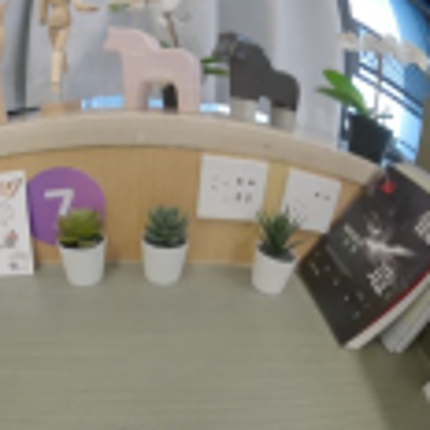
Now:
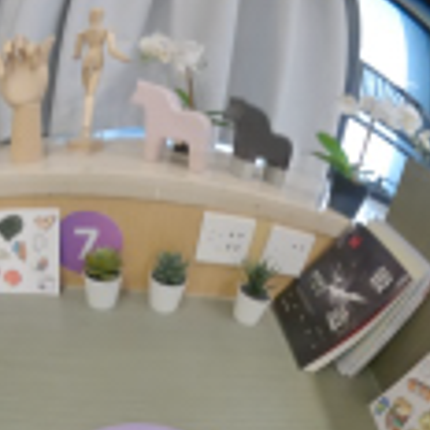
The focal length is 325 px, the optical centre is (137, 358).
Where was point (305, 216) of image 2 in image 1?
[327, 158]
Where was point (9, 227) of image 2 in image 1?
out of view
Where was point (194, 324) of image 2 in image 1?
[203, 296]
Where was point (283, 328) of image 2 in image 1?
[314, 297]
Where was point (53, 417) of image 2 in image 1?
[14, 427]
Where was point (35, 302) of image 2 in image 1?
[7, 285]
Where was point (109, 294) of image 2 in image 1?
[93, 267]
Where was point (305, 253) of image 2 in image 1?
[332, 205]
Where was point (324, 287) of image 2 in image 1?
[359, 242]
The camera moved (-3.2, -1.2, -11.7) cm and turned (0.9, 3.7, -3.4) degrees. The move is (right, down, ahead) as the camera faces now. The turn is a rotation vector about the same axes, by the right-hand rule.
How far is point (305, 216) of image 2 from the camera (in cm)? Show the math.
In image 1: (327, 158)
Lens distortion: too large to triangulate
Estimated depth ≈ 45.9 cm
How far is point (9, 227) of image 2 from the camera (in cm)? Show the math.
In image 1: out of view, so can't triangulate
Estimated depth ≈ 46.8 cm
